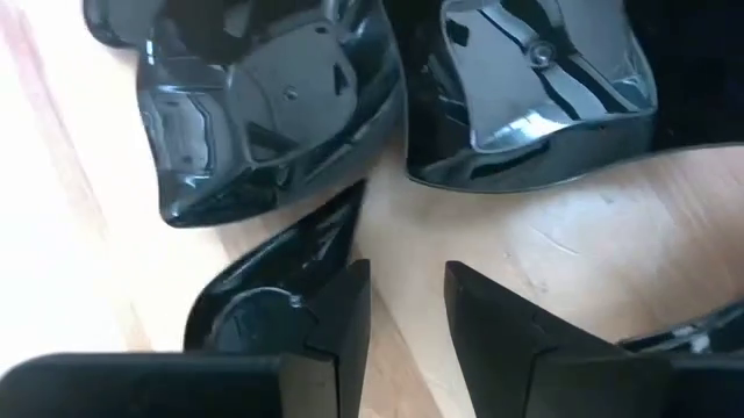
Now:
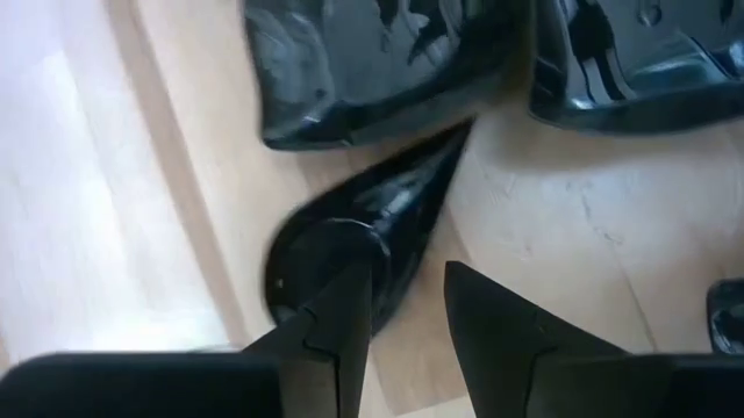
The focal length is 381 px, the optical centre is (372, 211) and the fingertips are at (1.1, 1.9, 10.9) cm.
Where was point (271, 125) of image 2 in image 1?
[173, 201]
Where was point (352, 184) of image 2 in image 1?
[269, 246]
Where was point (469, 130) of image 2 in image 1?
[363, 192]
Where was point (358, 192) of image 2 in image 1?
[275, 255]
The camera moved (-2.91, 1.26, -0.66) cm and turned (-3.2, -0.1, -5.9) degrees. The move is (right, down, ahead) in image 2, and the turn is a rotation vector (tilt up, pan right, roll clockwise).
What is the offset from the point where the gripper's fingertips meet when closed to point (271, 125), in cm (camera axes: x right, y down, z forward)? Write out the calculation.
In image 1: (173, 201)
Lens distortion: small
Without the rotation = (173, 201) rotated by (3.2, 0.1, 5.9) degrees = (176, 159)
Parallax in x = 176 − 271 = -95 px
Pixels from centre = 176 − 372 = -196 px
Depth = (focal length × move right − pixels from centre × move ahead) ÷ parallax = (381 × (-2.91) − (-196) × (-0.66)) ÷ (-95) = (-1108.71 − 129.36) ÷ (-95) = -1238.07 ÷ (-95) = 13.0 cm
Right of the camera = (x − centre x) × depth ÷ focal length = (271 − 372) × 13.0 ÷ 381 = -3.4 cm
Down from the camera = (y − centre y) × depth ÷ focal length = (125 − 211) × 13.0 ÷ 381 = -2.9 cm
From the fingertips = (right, down, depth) − fingertips = (-3.4, -2.9, 13.0) − (1.1, 1.9, 10.9) = (-4.5, -4.8, 2.1) cm
Between the fingers? no
